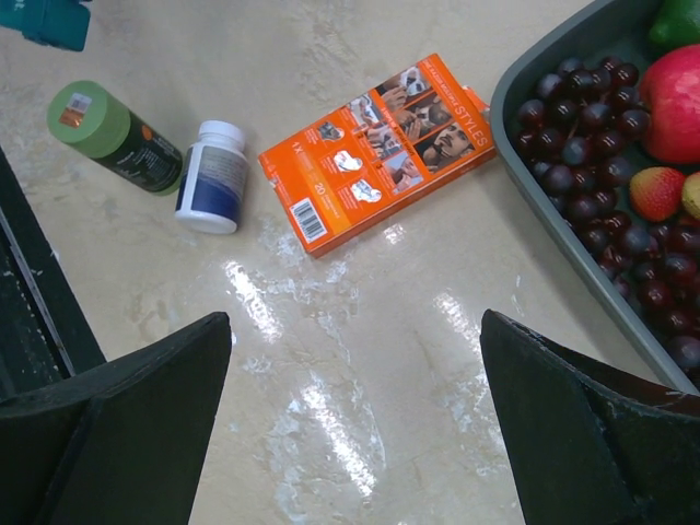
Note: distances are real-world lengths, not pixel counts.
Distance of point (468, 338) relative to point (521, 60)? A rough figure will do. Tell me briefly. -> Around 0.21 meters.
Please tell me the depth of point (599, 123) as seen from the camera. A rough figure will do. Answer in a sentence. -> Its depth is about 0.29 meters.
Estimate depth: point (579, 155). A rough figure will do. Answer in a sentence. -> I'd estimate 0.29 meters.
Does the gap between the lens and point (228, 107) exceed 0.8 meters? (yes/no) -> no
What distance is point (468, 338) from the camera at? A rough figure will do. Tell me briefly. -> Somewhere near 0.33 meters.
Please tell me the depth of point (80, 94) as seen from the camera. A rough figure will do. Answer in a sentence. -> I'd estimate 0.31 meters.
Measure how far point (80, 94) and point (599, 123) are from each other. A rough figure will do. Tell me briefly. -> Somewhere around 0.37 meters.
